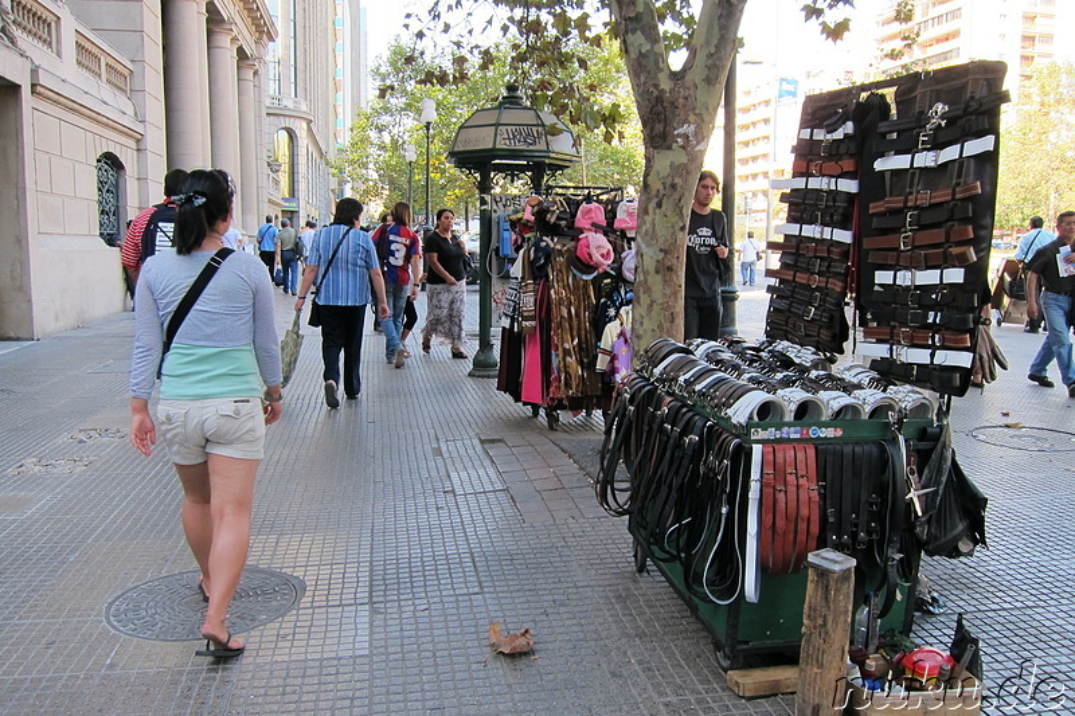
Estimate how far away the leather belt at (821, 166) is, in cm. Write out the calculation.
Opposite edges: (792, 169), (857, 166)
Actual span ≈ 35.8 cm
Apparent span = √((857 − 792)² + (169 − 166)²) = 65 px
Focal length ≈ 870 px
Depth = focal length × actual span / apparent span = 870 × 35.8 / 65 = 479.2 cm
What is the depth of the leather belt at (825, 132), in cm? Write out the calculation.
Opposite edges: (797, 137), (853, 128)
Actual span ≈ 30.9 cm
Apparent span = √((853 − 797)² + (137 − 128)²) = 57 px
Depth = focal length × actual span / apparent span = 870 × 30.9 / 57 = 471.6 cm
